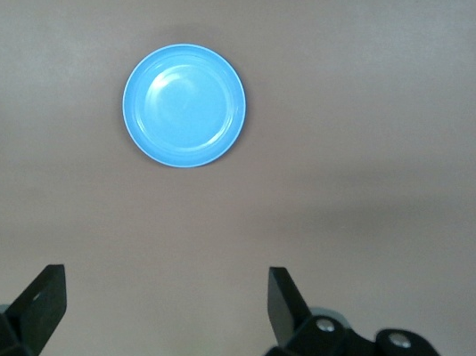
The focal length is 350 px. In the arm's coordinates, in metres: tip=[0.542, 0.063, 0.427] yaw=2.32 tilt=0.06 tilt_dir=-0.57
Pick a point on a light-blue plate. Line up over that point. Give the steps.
Light-blue plate: at (184, 94)
Going straight down, the gripper lands at: (198, 152)
Gap right in the image: about -0.023 m
Gap up in the image: about 0.095 m
Image right, in the arm's axes = (cos(yaw), sin(yaw)) = (cos(2.32), sin(2.32)) = (-0.681, 0.732)
Image up, in the arm's axes = (-sin(yaw), cos(yaw)) = (-0.732, -0.681)
Move = gap right * image right + gap up * image up = -0.023 * (-0.681, 0.732) + 0.095 * (-0.732, -0.681) = (-0.054, -0.082) m
Target = tip + move = (0.542, 0.063) + (-0.054, -0.082) = (0.488, -0.019) m
Distance to move = sqrt((-0.054)^2 + (-0.082)^2) = 0.098 m
Lined up before the move (within 0.02 m)? 0.098 >= 0.02, so no
